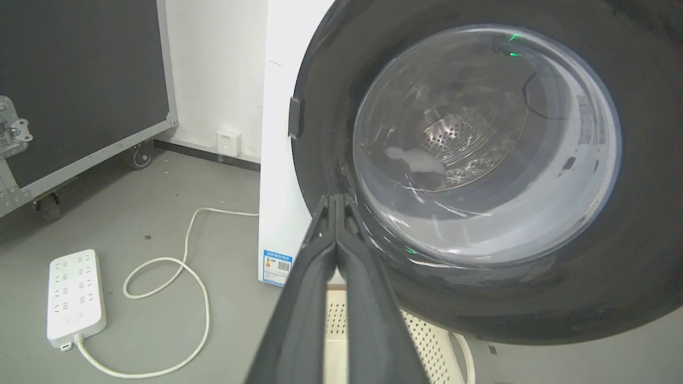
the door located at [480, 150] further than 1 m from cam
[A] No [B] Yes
[A] No
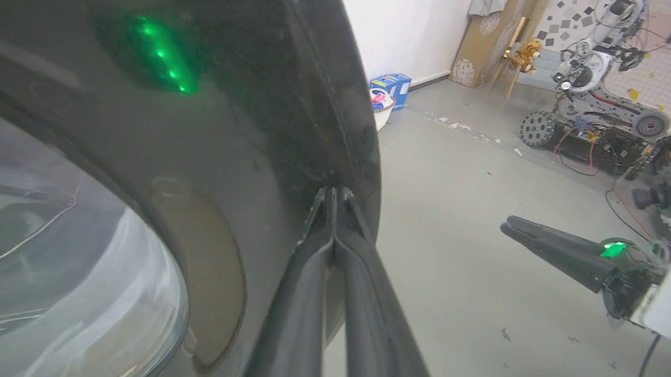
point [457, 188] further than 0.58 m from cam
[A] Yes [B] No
[A] Yes
